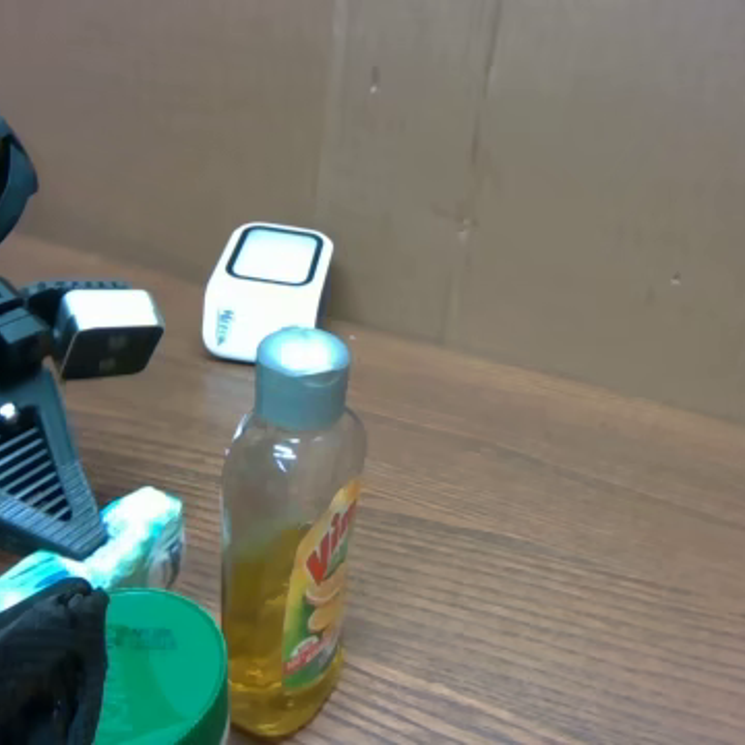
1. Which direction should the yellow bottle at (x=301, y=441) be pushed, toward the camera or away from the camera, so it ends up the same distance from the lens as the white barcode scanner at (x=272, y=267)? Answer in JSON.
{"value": "away from the camera"}
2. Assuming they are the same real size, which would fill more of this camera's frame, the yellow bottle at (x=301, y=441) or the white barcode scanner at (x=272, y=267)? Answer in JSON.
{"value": "the yellow bottle"}
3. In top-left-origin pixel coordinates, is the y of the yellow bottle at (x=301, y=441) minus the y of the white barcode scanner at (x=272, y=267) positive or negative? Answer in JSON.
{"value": "positive"}
